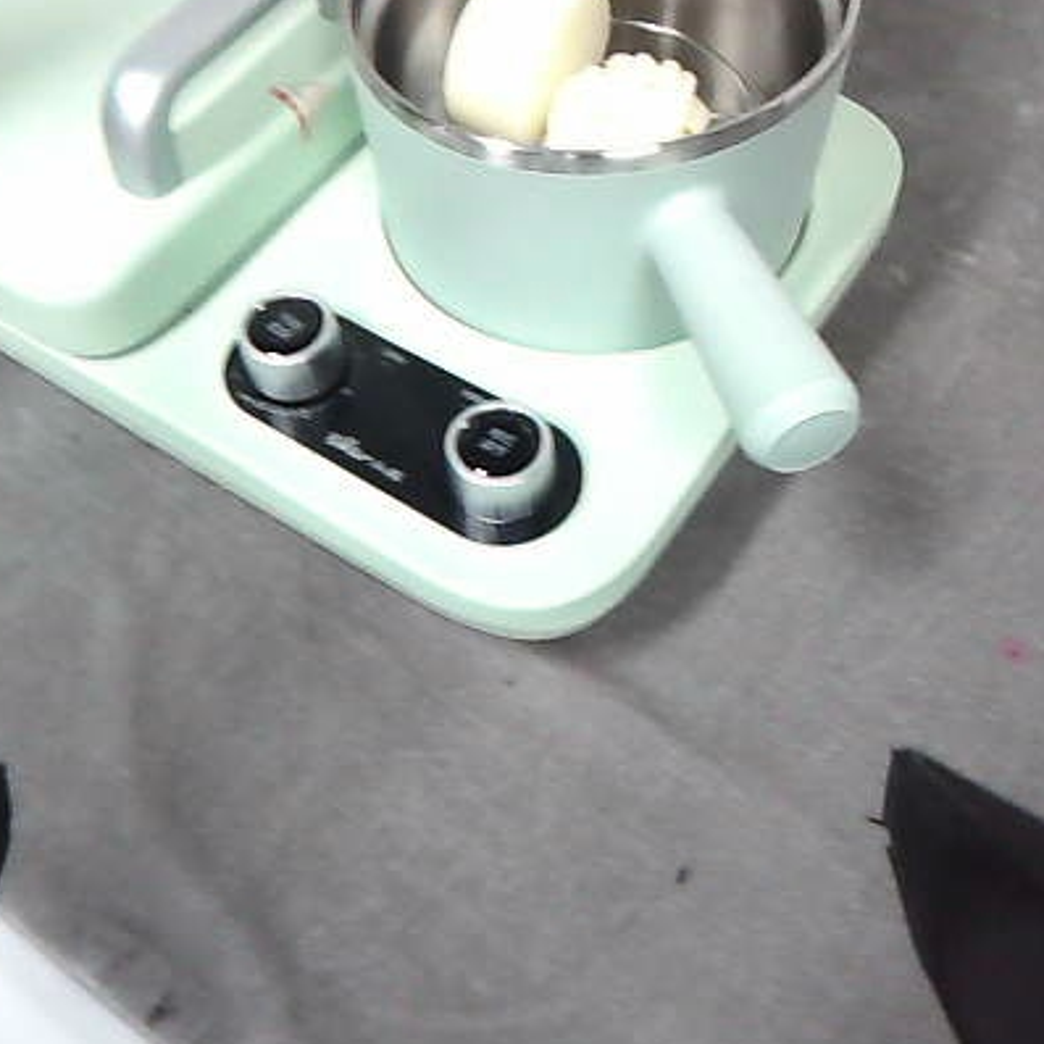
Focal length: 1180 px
What would a ruler say the long straight handle at <753, 330> is, lengthwise in centimeters? Use a full sentence.
Answer: The longest visible dimension of the long straight handle at <753, 330> is 8.6 cm.
Estimate depth: the flat grill plate at <32, 119>. Report lengths in centimeters. Use a full sentence.
Answer: In camera coordinates, the flat grill plate at <32, 119> has a depth of 43.3 cm.
will need to grip the long straight handle at <753, 330>, how wide is it
Report lengths in centimeters. Use a full sentence.
Answer: The width of the long straight handle at <753, 330> is 2.7 cm.
Which object has the greater depth, the long straight handle at <753, 330> or the smooth bun at <522, 46>? Use a full sentence.
Answer: Of the long straight handle at <753, 330> and the smooth bun at <522, 46>, the more distant from the viewpoint is the smooth bun.
